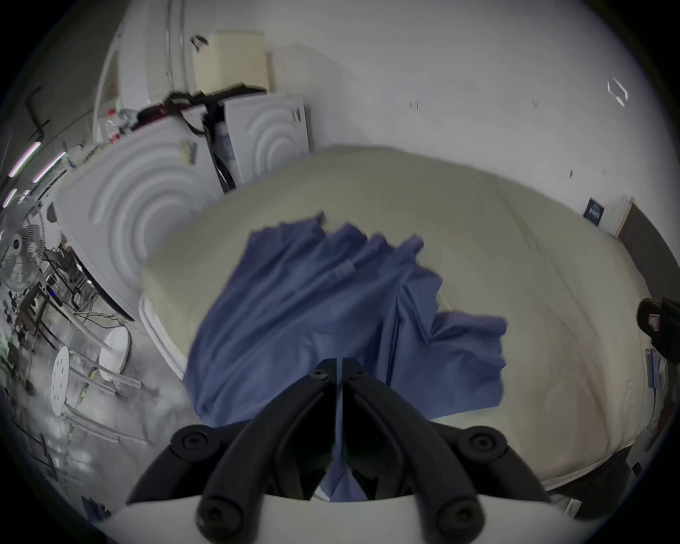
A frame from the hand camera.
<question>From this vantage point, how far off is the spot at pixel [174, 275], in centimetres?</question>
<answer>Roughly 26.8 centimetres</answer>
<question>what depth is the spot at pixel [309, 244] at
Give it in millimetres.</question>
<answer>Roughly 272 millimetres</answer>
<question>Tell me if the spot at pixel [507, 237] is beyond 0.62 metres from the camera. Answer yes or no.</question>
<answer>No</answer>
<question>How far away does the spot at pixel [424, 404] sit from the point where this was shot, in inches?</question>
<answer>Roughly 5.5 inches</answer>
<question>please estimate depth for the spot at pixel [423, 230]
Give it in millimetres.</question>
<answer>Roughly 298 millimetres</answer>
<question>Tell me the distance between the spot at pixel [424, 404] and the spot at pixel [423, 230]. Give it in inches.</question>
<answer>Roughly 9.7 inches</answer>
